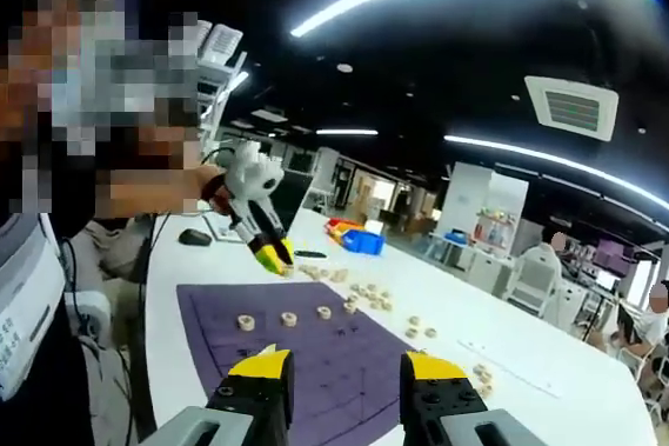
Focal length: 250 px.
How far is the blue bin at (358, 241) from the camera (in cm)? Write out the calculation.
Actual size ≈ 17.8 cm
Edges: (342, 239), (382, 244)
Size in pixels = √((382 − 342)² + (244 − 239)²) = 40 px
Depth = focal length × actual size ÷ size in pixels = 250 × 17.8 ÷ 40 = 111.2 cm
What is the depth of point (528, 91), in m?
1.586
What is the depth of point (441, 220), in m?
5.177
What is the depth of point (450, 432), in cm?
5.1
